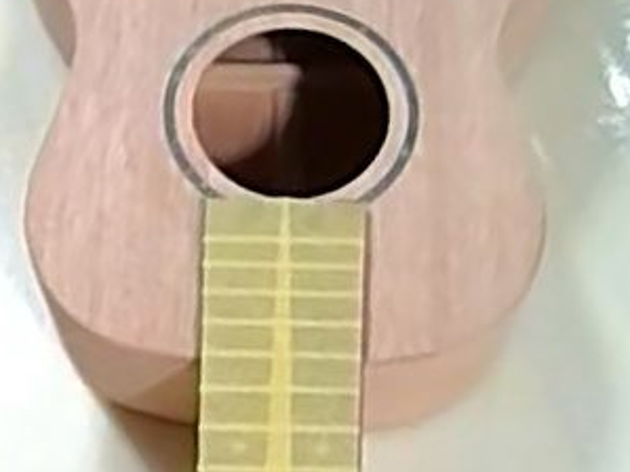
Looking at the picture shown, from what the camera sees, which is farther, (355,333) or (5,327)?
(5,327)

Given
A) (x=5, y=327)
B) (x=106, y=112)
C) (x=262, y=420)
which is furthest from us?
(x=5, y=327)

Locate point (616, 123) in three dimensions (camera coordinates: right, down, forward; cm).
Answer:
(10.5, -3.9, 46.8)

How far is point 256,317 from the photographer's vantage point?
374 mm

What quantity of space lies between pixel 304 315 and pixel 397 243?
3.6cm

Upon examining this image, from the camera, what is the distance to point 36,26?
504 millimetres

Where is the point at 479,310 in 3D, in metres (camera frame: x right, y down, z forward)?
(0.046, 0.021, 0.380)

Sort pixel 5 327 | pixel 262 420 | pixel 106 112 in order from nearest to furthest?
pixel 262 420 < pixel 106 112 < pixel 5 327

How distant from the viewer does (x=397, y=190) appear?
1.300 feet

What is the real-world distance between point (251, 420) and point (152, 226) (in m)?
0.066

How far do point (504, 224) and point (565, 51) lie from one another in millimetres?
110

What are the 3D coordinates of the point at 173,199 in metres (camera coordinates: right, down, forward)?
(-0.041, -0.011, 0.395)

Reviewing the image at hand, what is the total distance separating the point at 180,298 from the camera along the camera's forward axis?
378 mm

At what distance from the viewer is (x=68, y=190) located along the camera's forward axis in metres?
0.391

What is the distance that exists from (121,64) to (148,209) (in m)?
0.050

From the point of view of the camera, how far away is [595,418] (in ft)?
1.394

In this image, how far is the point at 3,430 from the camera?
428mm

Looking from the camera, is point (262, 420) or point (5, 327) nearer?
point (262, 420)

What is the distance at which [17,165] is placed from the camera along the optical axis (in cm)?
47.4

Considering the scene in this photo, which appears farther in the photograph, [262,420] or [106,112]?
[106,112]

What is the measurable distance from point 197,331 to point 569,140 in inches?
6.08

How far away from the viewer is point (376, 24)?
1.377ft
